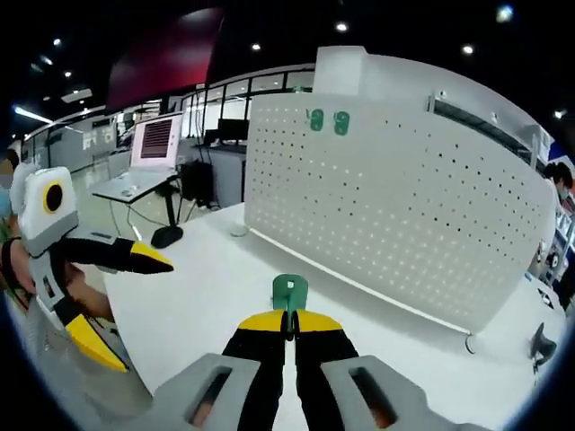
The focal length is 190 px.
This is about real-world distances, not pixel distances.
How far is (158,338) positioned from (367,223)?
42.1cm

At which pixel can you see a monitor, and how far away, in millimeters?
(157, 142), 581 millimeters

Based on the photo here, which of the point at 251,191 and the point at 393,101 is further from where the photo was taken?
the point at 393,101

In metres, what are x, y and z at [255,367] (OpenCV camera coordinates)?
(-0.012, 0.051, 0.051)

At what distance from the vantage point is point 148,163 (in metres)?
0.609

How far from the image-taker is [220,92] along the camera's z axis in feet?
13.573

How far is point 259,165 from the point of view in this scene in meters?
0.448

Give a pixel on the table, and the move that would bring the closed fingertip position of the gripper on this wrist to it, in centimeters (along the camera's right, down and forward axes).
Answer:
[207,287], offset (-17.5, 7.4, 20.4)

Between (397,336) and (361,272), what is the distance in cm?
15.8

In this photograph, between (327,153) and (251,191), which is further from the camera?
(251,191)

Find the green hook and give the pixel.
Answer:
(289, 293)

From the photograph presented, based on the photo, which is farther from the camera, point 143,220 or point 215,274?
point 143,220

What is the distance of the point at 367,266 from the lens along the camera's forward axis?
359 millimetres

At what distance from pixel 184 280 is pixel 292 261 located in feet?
0.819

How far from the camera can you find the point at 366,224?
336 mm

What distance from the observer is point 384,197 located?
0.978 ft

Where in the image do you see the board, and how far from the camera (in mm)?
[404,206], 281 mm

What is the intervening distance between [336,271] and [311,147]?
0.271m

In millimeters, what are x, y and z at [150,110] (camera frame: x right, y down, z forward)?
(-3978, -3167, 3584)

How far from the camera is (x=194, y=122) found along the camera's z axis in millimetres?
4770

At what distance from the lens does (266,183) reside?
1.481 ft
